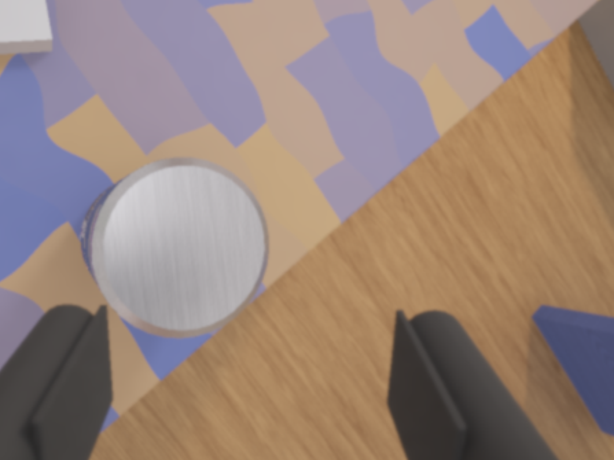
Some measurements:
Out of the can @ [176, 246] and the block @ [3, 8], which is closer in?
can
Taking depth into account, what's the distance between the block @ [3, 8] and the can @ [176, 246] (inches)? Number only.
6.5
the camera and the point at [438, 76] less than 20 inches apart? (Y/N)
Y
Q: distance between the point at [500, 276] and the point at [584, 227] (inches)? Number only.
13.2
